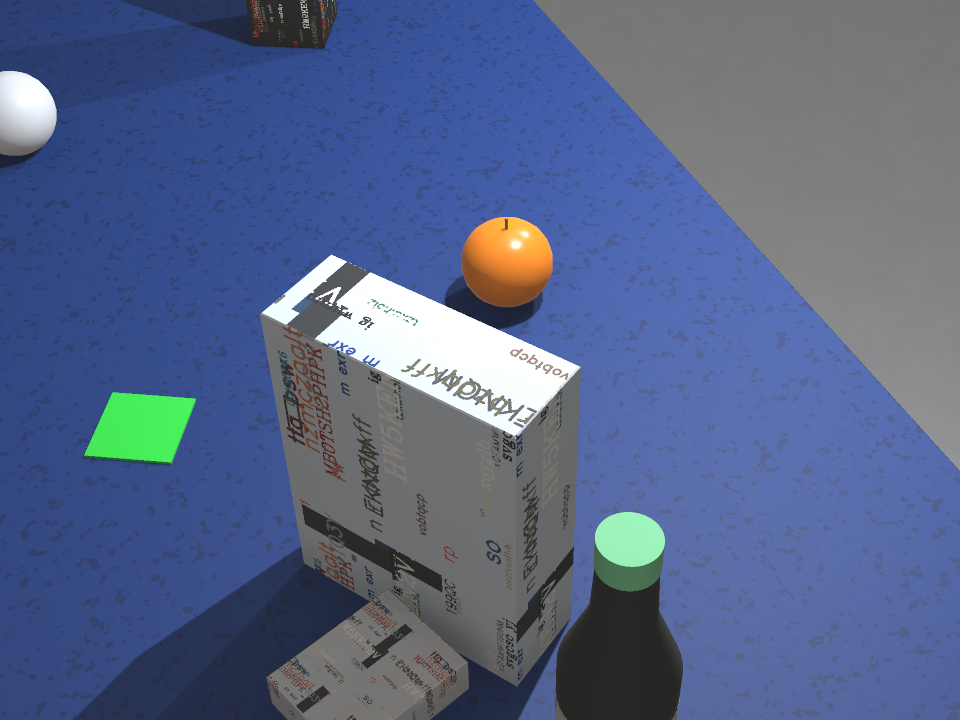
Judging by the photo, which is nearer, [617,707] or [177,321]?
[617,707]

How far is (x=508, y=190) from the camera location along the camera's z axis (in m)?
1.156

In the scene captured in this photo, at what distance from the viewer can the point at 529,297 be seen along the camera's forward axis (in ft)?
3.361

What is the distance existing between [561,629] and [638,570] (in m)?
0.265

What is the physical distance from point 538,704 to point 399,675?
0.275ft

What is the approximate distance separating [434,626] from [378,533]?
7.2 cm

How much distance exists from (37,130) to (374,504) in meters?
0.581

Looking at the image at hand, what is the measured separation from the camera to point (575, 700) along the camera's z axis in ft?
2.097

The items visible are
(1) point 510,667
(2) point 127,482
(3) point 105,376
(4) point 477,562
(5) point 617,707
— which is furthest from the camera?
(3) point 105,376

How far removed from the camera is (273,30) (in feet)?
4.325

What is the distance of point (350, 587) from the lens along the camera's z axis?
2.807 ft

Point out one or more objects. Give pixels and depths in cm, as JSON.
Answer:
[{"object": "bottle", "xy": [621, 633], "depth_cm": 61.1}]

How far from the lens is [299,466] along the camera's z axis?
0.802m

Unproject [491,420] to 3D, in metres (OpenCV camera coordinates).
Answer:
(0.006, 0.029, 0.666)

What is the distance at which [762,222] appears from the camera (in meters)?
2.336

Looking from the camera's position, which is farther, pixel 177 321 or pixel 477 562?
pixel 177 321

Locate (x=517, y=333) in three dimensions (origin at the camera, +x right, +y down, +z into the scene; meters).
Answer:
(0.028, -0.020, 1.027)

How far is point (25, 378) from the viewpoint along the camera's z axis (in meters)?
1.004
